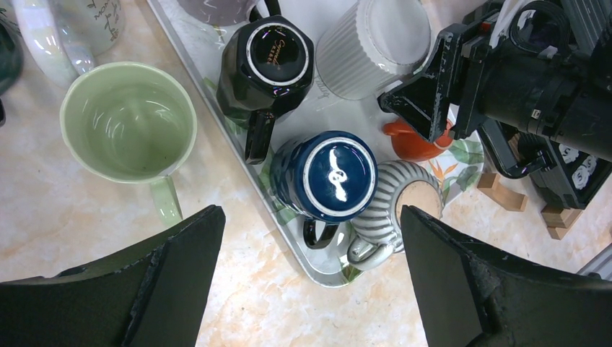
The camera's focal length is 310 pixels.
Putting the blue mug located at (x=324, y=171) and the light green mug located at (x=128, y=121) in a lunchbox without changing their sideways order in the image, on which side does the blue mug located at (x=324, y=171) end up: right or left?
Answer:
right
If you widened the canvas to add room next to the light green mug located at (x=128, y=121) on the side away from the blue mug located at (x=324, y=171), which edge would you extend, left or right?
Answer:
left
